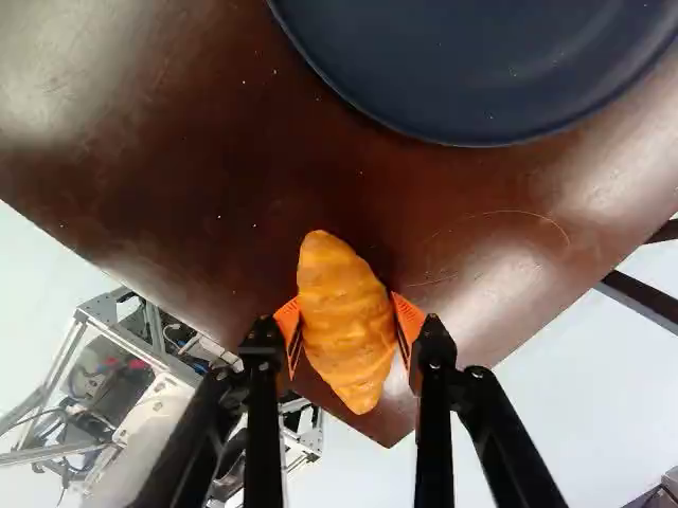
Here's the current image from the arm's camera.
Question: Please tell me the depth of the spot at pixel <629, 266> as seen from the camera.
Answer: 0.944 meters

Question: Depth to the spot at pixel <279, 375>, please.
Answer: 0.127 meters

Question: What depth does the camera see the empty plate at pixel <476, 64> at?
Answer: 0.141 meters

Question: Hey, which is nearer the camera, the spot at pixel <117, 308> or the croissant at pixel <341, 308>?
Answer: the croissant at pixel <341, 308>

